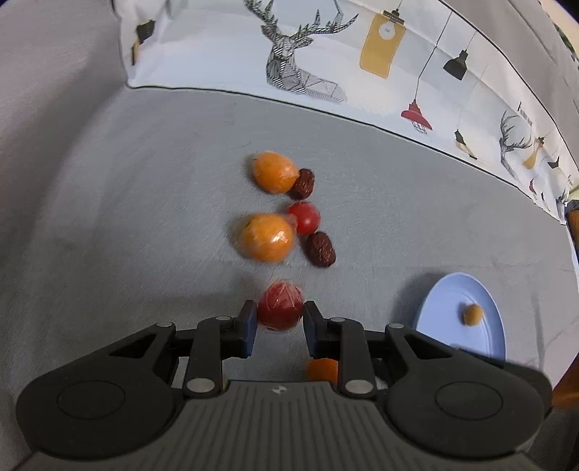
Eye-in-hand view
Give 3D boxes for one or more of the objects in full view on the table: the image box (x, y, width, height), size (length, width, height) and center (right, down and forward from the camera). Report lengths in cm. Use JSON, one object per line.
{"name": "orange tangerine", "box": [239, 214, 55, 49], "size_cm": [3.8, 3.1, 3.2], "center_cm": [-1.9, 0.5, 20.8]}
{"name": "orange tangerine", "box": [253, 151, 46, 43], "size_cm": [4.0, 2.7, 2.7], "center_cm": [-1.5, -5.4, 23.8]}

